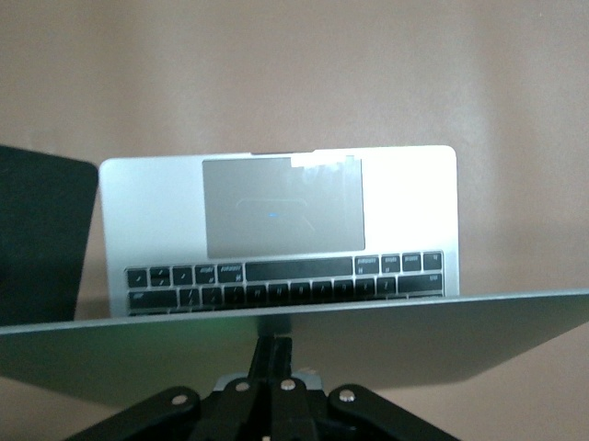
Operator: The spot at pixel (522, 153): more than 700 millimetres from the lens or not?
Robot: No
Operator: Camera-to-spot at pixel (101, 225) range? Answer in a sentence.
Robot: The distance from the camera to the spot at pixel (101, 225) is 301 millimetres.
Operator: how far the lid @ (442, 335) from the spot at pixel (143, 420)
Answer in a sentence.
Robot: A straight line from the lid @ (442, 335) to the spot at pixel (143, 420) would be 158 millimetres long.
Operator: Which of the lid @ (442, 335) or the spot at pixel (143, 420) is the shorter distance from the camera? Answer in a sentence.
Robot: For the lid @ (442, 335) versus the spot at pixel (143, 420), closer to the camera is the spot at pixel (143, 420).
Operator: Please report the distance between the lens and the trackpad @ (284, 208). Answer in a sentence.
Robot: The image puts the trackpad @ (284, 208) at a depth of 305 millimetres.
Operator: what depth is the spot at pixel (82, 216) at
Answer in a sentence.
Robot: The distance from the camera to the spot at pixel (82, 216) is 299 millimetres.
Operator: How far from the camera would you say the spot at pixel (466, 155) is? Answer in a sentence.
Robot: In this image, the depth of the spot at pixel (466, 155) is roughly 317 millimetres.
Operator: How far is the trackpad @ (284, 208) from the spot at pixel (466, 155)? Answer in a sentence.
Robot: A string stretched from the trackpad @ (284, 208) to the spot at pixel (466, 155) would measure 169 millimetres.
